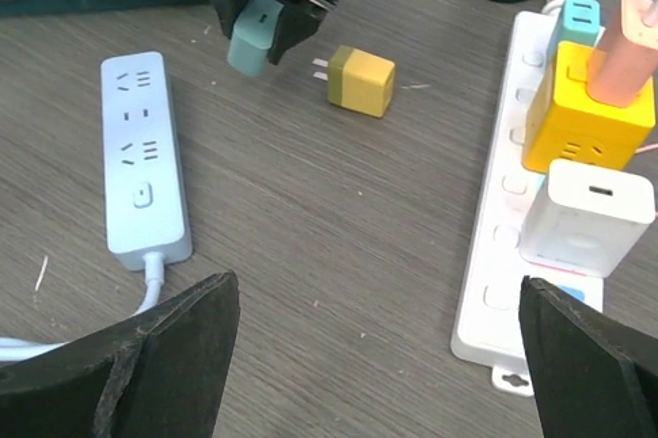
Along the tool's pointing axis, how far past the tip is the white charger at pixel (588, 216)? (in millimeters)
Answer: 93 mm
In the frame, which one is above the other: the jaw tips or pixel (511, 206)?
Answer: pixel (511, 206)
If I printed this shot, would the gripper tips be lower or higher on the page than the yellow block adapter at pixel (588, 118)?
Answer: lower
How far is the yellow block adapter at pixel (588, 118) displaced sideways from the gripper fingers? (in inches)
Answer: 4.6 in to the right
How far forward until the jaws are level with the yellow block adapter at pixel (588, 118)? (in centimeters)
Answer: 15.7 cm
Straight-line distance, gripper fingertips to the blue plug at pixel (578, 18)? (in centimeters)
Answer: 30.1 cm
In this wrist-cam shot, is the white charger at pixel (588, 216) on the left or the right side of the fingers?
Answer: right
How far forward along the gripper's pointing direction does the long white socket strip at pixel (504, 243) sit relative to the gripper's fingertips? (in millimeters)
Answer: 113 mm
